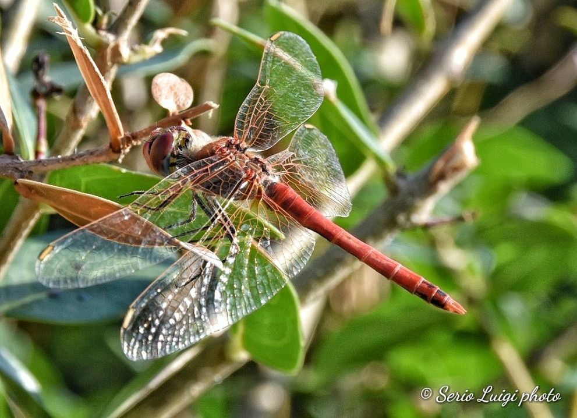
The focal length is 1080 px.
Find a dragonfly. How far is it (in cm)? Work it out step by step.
Location: (225, 218)
Edge pixels: (56, 287), (330, 145)
Apparent span = √((330 - 56)² + (287 - 145)²) = 309 px
Actual span ≈ 3.5 cm
Distance = focal length · actual span / apparent span = 1080 · 3.5 / 309 = 12.2 cm
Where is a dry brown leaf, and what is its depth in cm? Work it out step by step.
Location: (93, 212)
Edge pixels: (15, 183), (187, 247)
Apparent span = √((187 - 15)² + (247 - 183)²) = 184 px
Actual span ≈ 1.8 cm
Distance = focal length · actual span / apparent span = 1080 · 1.8 / 184 = 10.6 cm
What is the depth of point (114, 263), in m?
0.12
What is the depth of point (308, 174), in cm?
13.4
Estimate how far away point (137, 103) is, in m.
0.18
